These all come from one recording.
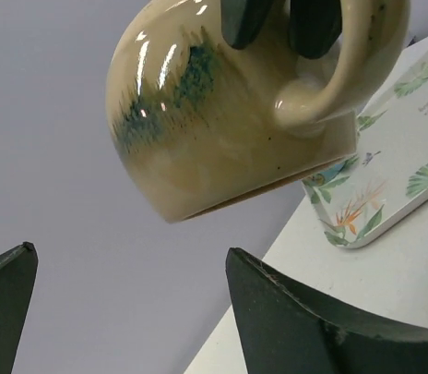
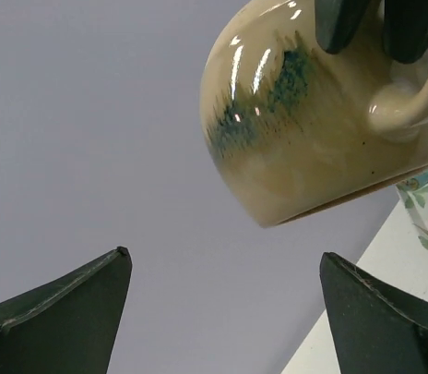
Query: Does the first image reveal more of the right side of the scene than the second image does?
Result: yes
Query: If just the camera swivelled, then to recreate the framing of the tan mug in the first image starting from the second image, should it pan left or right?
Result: right
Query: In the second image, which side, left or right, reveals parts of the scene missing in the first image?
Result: left
